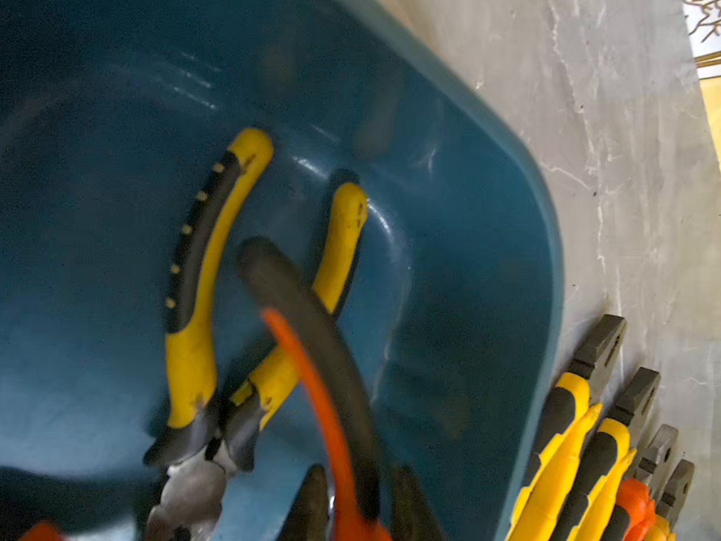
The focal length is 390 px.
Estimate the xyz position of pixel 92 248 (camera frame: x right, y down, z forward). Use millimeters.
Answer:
(-73, -6, 104)

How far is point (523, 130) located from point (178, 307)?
0.587 ft

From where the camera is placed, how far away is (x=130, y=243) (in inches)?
4.26

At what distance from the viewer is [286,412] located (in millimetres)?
141

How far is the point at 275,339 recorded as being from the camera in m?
0.135

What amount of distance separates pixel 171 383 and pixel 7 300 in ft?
0.143

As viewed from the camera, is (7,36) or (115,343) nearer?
(7,36)

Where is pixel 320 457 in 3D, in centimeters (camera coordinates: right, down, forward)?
(-1.6, 6.8, 15.0)

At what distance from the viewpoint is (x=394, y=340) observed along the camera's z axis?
0.163 meters

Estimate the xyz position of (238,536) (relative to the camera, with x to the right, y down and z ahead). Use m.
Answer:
(-0.043, 0.088, 0.137)

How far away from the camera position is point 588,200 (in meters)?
0.238

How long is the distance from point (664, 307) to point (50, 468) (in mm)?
393

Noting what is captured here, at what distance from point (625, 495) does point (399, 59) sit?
35.0 cm

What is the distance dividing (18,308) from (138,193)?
0.040 metres

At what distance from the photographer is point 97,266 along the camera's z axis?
4.12 inches

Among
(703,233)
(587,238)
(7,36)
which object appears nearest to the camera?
(7,36)

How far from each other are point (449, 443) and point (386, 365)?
38 millimetres

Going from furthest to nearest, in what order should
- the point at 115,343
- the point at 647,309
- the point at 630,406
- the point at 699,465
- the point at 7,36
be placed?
the point at 699,465 → the point at 647,309 → the point at 630,406 → the point at 115,343 → the point at 7,36

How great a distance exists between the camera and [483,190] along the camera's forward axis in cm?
11.7

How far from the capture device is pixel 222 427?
117 mm

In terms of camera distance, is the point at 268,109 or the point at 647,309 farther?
the point at 647,309

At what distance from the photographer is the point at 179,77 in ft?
0.352
